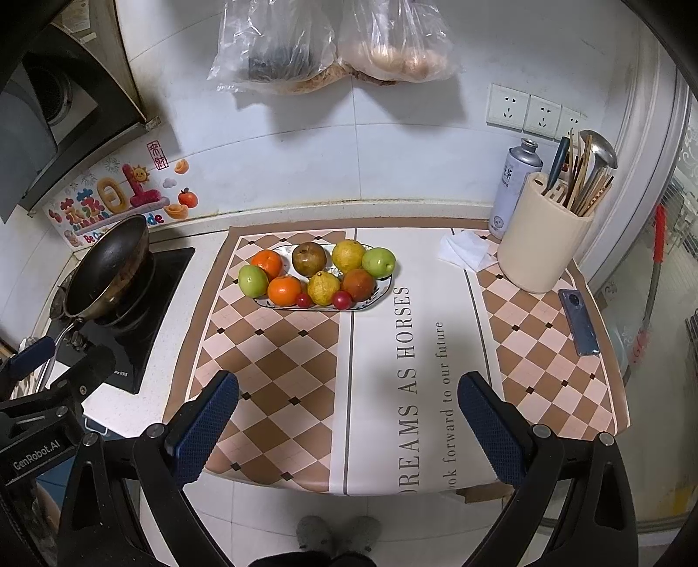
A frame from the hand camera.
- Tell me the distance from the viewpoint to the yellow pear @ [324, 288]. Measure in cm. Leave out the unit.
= 44.2
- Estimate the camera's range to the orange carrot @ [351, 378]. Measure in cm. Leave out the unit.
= No orange carrot visible
